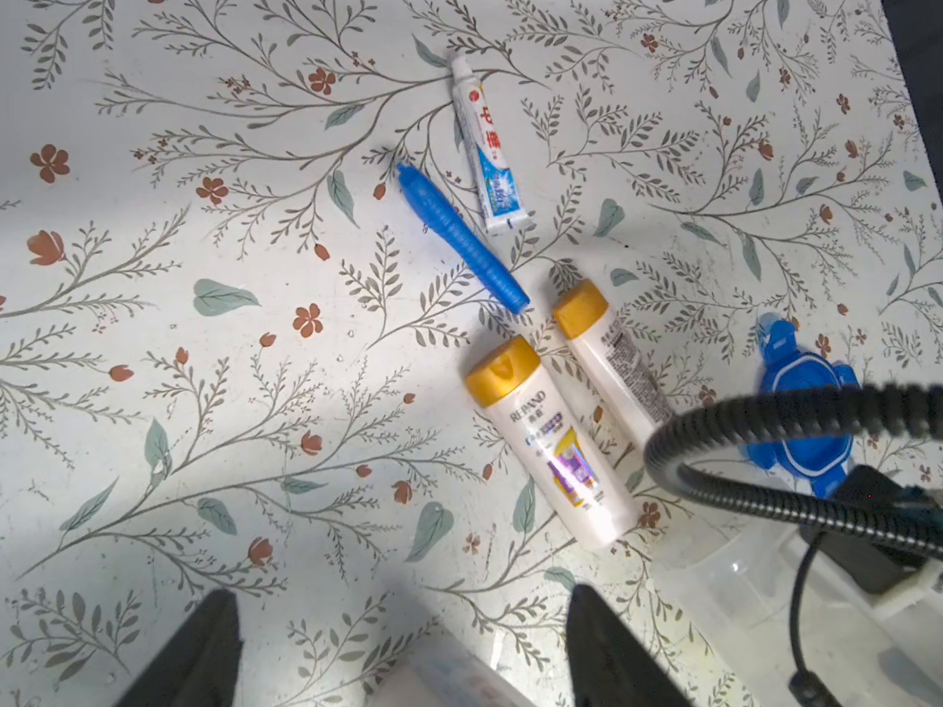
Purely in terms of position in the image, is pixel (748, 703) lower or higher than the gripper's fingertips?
In the image, pixel (748, 703) appears lower than the gripper's fingertips.
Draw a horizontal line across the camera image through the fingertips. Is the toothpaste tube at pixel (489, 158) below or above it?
The toothpaste tube at pixel (489, 158) appears above the fingertips in the camera image.
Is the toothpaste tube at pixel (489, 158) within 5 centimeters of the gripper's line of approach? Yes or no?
no
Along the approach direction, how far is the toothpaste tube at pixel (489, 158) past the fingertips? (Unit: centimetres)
Measured along the approach axis, the fingertips are short of the toothpaste tube at pixel (489, 158) by 26.2 centimeters.
